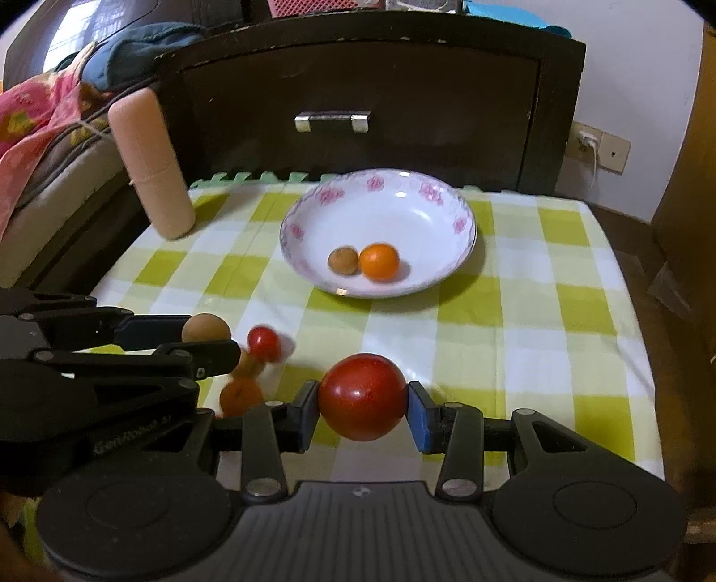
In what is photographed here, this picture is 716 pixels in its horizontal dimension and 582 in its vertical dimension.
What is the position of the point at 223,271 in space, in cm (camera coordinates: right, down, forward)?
(-14.2, -4.2, 32.4)

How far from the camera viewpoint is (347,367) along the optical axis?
13.2 cm

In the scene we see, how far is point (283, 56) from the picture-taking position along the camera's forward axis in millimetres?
298

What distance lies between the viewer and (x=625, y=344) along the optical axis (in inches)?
8.84

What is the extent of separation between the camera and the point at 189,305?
298mm

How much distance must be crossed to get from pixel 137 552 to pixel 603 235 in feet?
1.403

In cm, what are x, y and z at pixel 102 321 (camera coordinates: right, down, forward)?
(-12.9, 0.5, 13.1)

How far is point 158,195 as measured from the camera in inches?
12.23

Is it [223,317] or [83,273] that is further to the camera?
[83,273]

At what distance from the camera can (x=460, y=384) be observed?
0.231 metres

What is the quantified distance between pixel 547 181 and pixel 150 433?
426 millimetres

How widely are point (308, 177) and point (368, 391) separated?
37.9 centimetres

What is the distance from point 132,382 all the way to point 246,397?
0.426 ft

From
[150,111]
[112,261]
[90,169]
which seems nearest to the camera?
[150,111]

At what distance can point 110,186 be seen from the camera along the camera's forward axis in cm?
34.6

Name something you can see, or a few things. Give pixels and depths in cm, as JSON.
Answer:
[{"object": "small red tomato", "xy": [264, 341], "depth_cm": 24.4}, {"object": "brown fruit", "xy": [206, 329], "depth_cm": 16.8}, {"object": "large red tomato", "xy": [363, 396], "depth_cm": 12.3}]

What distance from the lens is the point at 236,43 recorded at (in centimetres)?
28.7

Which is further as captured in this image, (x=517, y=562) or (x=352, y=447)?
(x=352, y=447)
